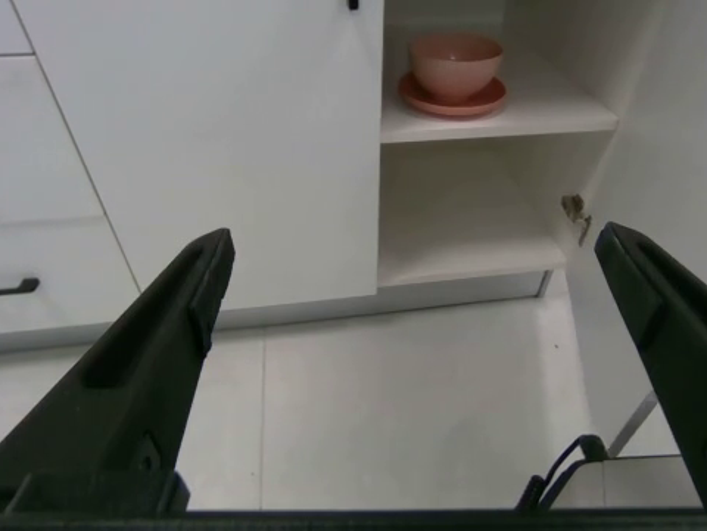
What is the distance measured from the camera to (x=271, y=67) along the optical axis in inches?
23.49

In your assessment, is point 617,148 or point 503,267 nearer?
point 617,148

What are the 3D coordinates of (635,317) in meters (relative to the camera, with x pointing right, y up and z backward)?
(0.064, -0.012, -0.105)

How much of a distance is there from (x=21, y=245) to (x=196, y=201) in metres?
0.263

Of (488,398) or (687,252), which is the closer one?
(687,252)

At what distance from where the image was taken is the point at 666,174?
0.638m

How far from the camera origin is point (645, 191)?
681mm

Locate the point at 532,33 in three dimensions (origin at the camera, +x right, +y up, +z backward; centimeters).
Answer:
(34.9, 45.1, -91.9)

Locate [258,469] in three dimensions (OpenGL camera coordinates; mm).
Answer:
(-144, -312, -740)

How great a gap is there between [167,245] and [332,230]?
248mm

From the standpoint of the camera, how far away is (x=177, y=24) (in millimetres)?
557

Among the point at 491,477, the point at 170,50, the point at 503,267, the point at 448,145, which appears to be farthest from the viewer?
the point at 448,145

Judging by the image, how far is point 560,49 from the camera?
0.839 meters

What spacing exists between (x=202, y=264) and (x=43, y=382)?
36.50 inches

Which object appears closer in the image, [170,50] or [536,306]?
[170,50]

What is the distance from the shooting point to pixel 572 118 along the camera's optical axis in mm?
721

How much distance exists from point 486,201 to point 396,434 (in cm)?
52.1

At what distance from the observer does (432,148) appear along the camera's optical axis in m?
1.131

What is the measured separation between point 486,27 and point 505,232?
0.484 m

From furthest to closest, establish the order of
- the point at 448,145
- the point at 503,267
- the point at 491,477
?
the point at 448,145 > the point at 503,267 > the point at 491,477

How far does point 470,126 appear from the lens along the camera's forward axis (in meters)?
0.705

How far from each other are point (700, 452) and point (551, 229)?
0.923 meters

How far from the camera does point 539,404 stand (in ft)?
2.659
